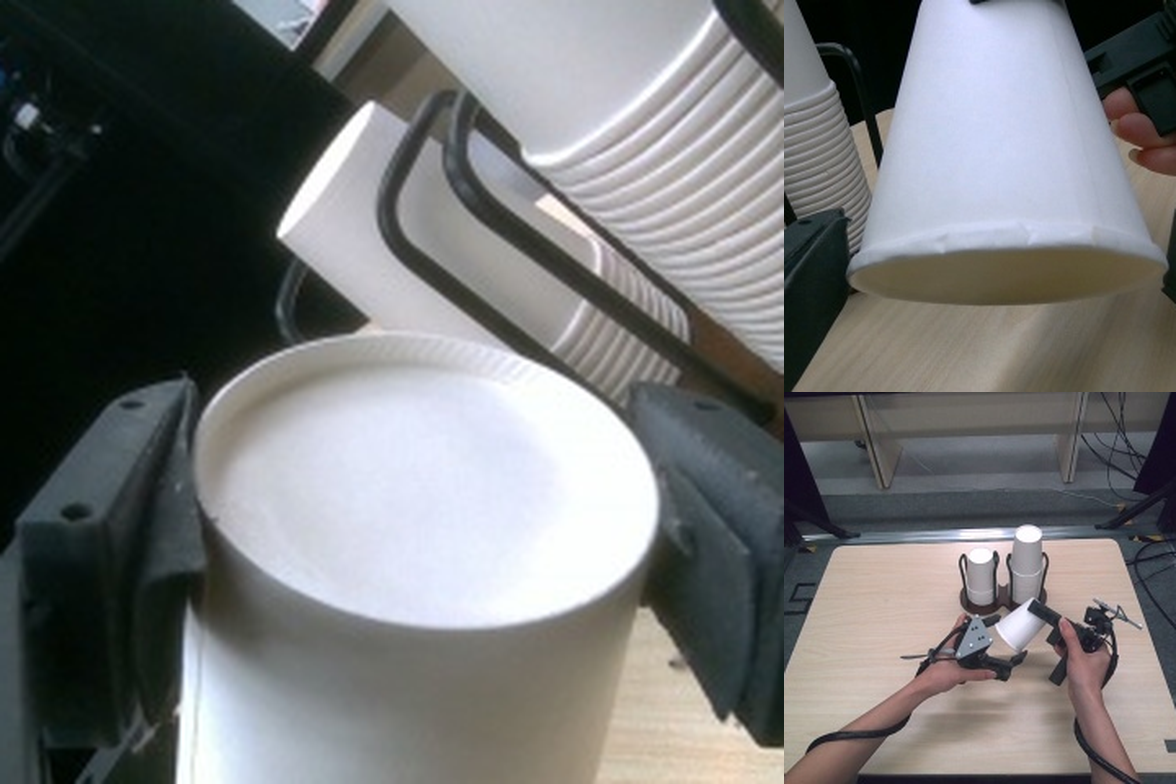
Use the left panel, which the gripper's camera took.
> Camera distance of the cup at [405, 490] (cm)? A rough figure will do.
9
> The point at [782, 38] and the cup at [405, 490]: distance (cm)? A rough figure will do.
12
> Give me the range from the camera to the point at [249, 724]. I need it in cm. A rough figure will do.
8
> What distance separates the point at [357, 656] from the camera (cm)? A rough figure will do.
7
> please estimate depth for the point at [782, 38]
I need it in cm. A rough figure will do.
14
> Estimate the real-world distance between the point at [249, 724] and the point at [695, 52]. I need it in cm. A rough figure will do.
15
